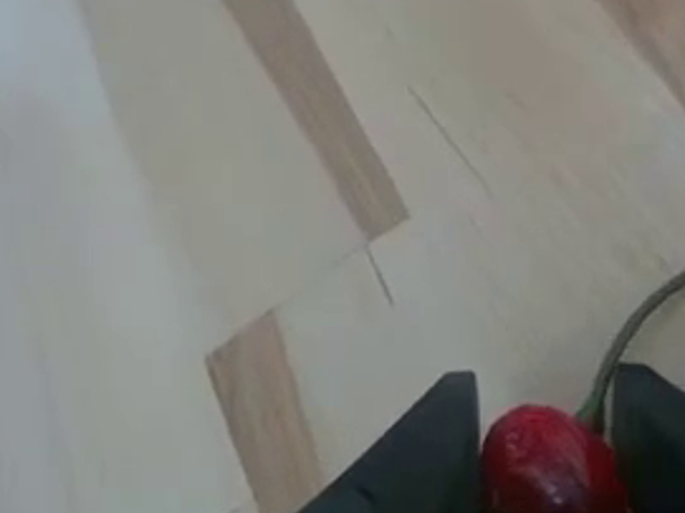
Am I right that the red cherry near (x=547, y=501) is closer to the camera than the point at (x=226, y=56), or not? Yes
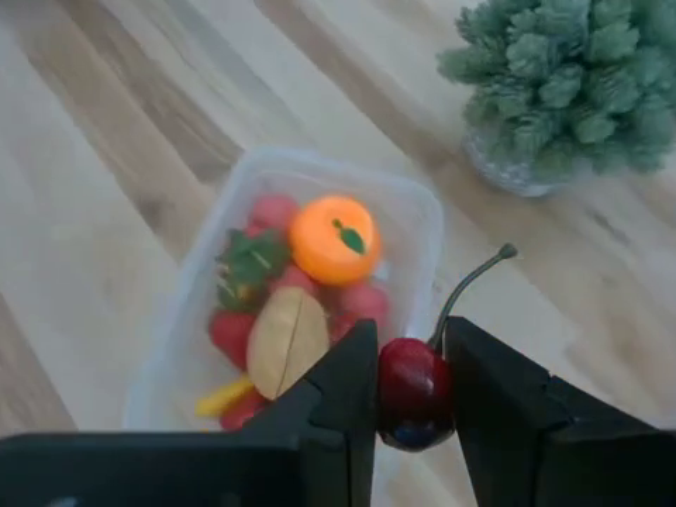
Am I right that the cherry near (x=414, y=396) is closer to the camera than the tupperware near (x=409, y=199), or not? Yes
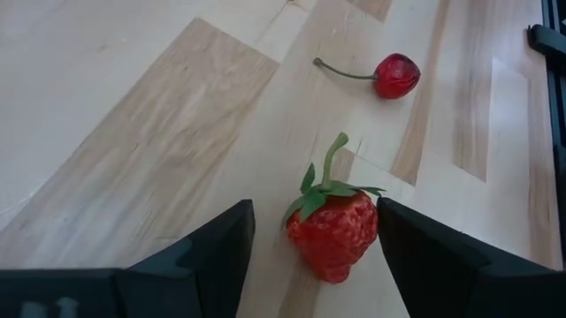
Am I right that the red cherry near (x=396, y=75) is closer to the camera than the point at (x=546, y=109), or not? Yes
